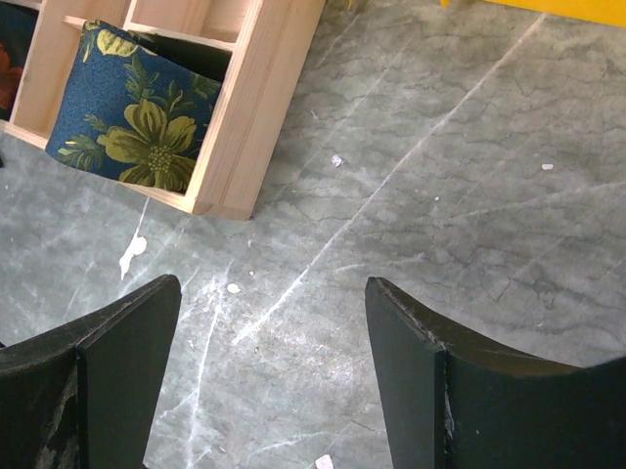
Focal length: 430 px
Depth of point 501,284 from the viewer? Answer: 0.20 metres.
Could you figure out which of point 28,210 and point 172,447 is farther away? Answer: Point 28,210.
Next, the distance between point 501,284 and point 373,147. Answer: 0.09 metres.
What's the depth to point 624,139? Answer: 0.18 metres.
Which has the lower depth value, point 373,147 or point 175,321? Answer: Point 175,321.
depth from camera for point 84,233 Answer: 0.30 metres.
